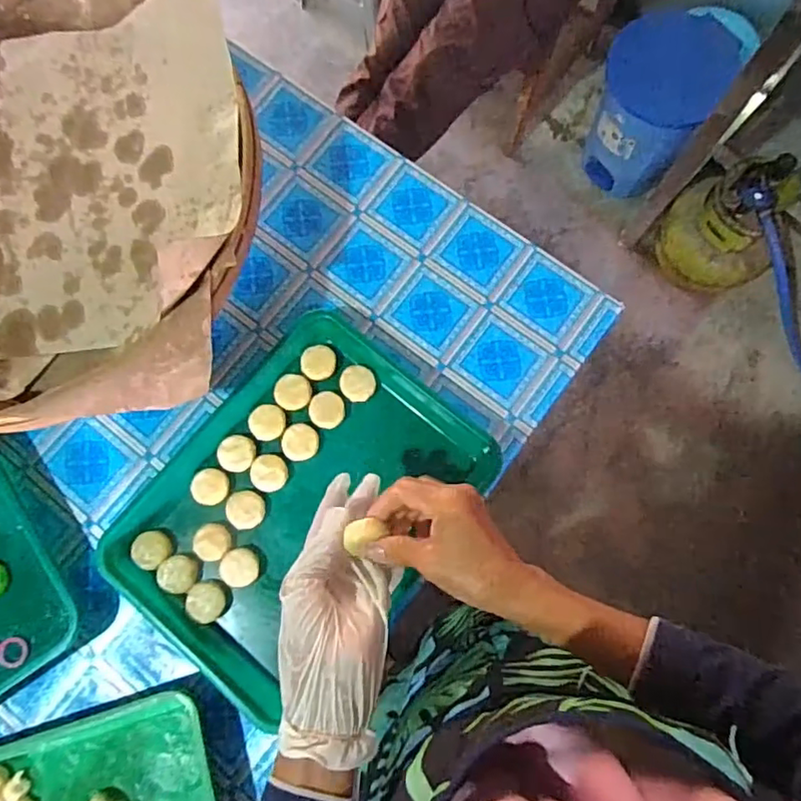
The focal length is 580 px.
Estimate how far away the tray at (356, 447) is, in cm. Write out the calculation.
Opposite edges: (410, 377), (176, 645)
Actual size ~ 38.5 cm
Apparent size = sqrt((410 - 176)**2 + (645 - 377)**2) = 356 px
Depth = focal length * actual size / apparent size = 580 * 38.5 / 356 = 62.7 cm
